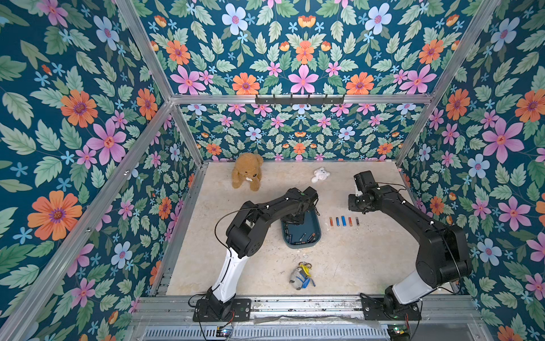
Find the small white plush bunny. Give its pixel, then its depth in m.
(320, 174), 1.127 m
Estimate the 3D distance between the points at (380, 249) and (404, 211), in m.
0.419
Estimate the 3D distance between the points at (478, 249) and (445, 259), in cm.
47.2
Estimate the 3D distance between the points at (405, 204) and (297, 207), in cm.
32.0
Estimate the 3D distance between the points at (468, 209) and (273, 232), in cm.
78.9
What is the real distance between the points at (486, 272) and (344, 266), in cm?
48.1
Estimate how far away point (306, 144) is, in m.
1.180
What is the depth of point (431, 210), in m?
0.999
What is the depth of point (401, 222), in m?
0.568
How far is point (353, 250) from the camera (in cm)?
90.0
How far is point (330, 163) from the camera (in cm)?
123.0
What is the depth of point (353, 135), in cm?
113.2
